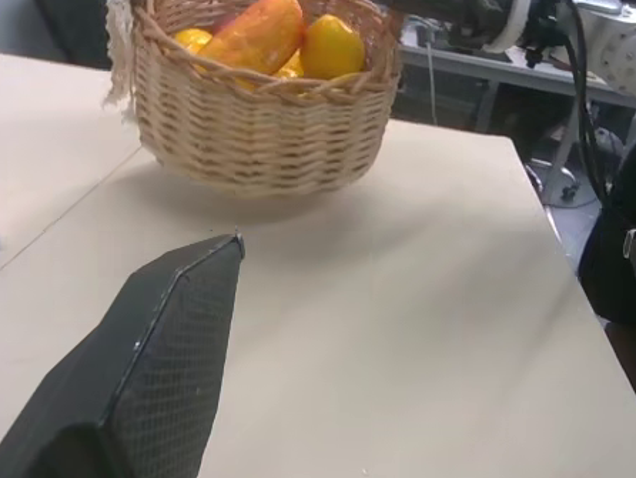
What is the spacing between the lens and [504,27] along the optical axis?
37.7 cm

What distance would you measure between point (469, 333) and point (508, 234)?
5.66 inches

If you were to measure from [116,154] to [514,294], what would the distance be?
1.108 ft

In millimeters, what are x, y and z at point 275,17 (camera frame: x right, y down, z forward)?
(-32, -168, 424)

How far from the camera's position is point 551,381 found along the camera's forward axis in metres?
0.323

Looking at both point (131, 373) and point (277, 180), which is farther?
point (277, 180)

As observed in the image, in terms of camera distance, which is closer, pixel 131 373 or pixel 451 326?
pixel 131 373

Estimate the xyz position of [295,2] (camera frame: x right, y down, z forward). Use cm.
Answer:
(-1.7, -18.6, 43.6)

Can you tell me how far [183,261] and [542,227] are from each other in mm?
458

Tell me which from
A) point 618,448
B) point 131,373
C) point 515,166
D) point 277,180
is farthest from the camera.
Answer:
point 515,166

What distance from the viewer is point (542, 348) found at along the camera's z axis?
34.6 centimetres

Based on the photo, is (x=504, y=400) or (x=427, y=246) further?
(x=427, y=246)

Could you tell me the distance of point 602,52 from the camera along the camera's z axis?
37.7cm

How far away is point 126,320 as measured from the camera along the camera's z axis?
0.070 meters

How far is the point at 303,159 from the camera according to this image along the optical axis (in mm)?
389

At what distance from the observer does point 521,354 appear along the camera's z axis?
34.0cm

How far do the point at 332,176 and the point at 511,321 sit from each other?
0.161m

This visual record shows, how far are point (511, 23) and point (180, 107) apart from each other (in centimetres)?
23.2

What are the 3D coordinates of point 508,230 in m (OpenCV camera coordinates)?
(0.163, -0.007, 0.470)

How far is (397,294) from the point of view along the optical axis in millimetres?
372

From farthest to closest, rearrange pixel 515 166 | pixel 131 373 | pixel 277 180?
pixel 515 166 → pixel 277 180 → pixel 131 373

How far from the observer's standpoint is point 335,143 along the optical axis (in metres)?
0.393

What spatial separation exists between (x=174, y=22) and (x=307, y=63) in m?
0.116
